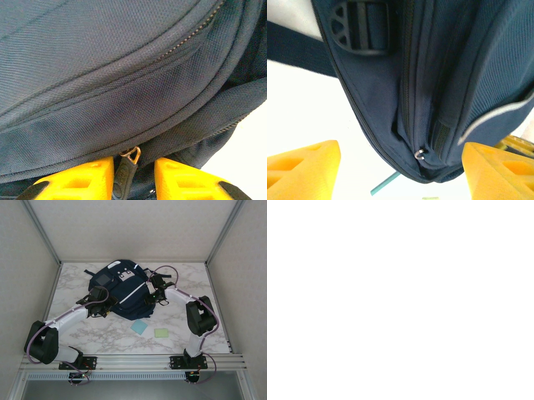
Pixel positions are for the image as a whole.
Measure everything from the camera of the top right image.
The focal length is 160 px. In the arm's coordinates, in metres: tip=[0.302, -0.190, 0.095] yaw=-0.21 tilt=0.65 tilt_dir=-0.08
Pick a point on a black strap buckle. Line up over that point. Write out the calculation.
Black strap buckle: pixel (361, 28)
Spot straight below the gripper: (369, 120)
Offset right in the image ≈ 0.000 m
Offset up in the image ≈ 0.064 m
Image right, in the arm's axes = (cos(yaw), sin(yaw)) = (cos(-0.21), sin(-0.21)) = (0.978, -0.208)
Image up, in the arm's axes = (-sin(yaw), cos(yaw)) = (0.208, 0.978)
Move = offset right × image right + offset up × image up = 0.000 × (0.978, -0.208) + 0.064 × (0.208, 0.978) = (0.013, 0.063) m
New position = tip + move = (0.302, -0.190) + (0.013, 0.063) = (0.315, -0.127) m
Distance to move = √(0.013² + 0.063²) = 0.064 m
Lined up already (within 0.02 m)? 0.064 ≥ 0.02, so no
